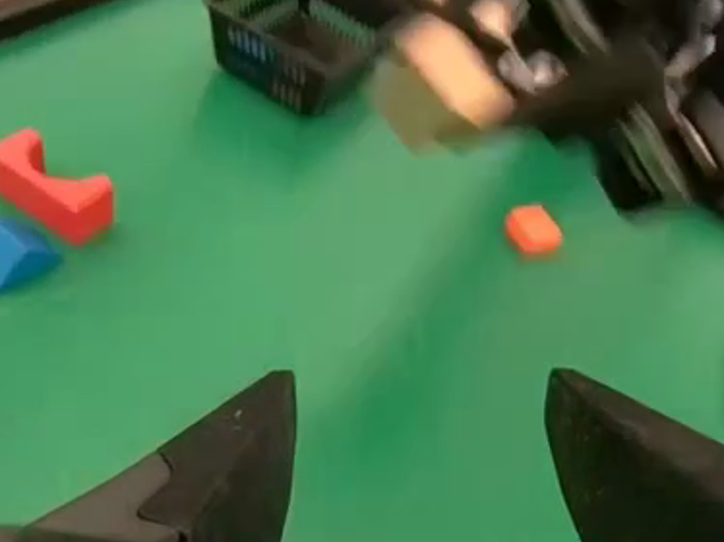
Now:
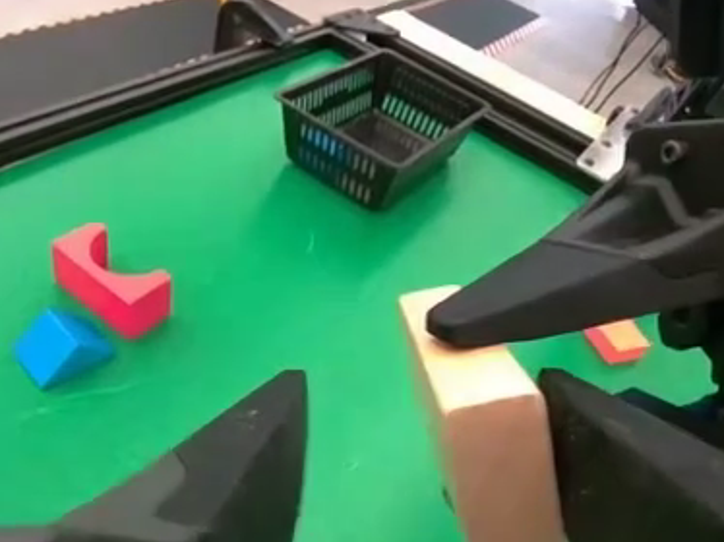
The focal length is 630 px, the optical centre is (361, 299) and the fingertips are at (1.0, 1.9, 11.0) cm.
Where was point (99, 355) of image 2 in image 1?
[47, 260]
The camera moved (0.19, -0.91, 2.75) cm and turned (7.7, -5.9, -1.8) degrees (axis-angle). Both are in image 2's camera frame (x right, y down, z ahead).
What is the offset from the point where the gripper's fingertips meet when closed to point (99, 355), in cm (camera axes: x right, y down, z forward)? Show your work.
Same point in image 1: (47, 260)
Lens distortion: small
Corrected for the turn = (47, 260) rotated by (-7.7, 5.9, 1.8) degrees = (124, 336)
Parallax in x = 124 - 99 = 25 px
Pixels from centre = 124 - 361 = -237 px
Depth = (focal length · move right - pixels from centre · move ahead) / parallax = (630 · 0.19 - (-237) · 2.75) / 25 = (119.7 - (-651.75)) / 25 = 771.45 / 25 = 30.9 cm
Right of the camera = (x - centre x) · depth / focal length = (99 - 361) · 30.9 / 630 = -12.9 cm
Down from the camera = (y - centre y) · depth / focal length = (355 - 299) · 30.9 / 630 = 2.7 cm
Offset = (right, down, depth) - fingertips = (-12.9, 2.7, 30.9) - (1.0, 1.9, 11.0) = (-13.9, 0.8, 19.9) cm
Is that point where the fingertips would close? no
